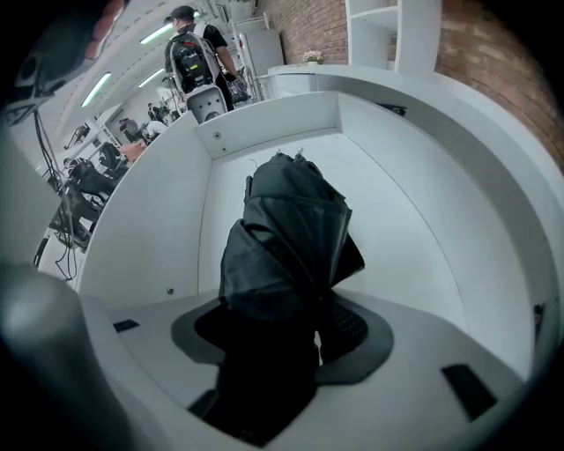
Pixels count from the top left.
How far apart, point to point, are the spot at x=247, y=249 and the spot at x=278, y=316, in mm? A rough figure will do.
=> 45 mm
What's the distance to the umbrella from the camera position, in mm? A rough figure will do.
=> 82 mm
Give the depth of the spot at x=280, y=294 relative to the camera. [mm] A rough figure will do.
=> 71 mm
